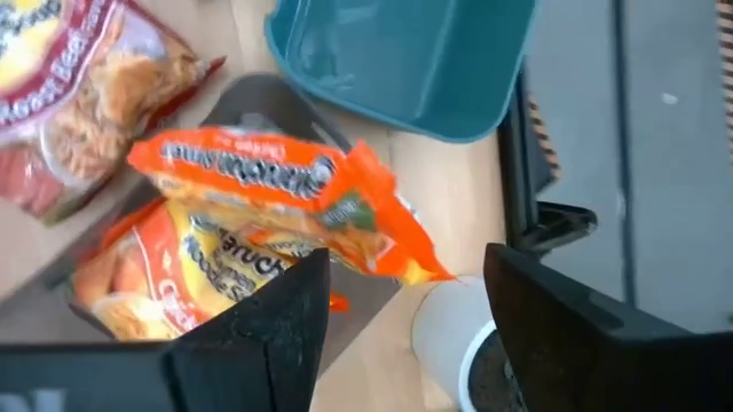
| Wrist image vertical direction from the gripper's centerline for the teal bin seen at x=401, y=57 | up |
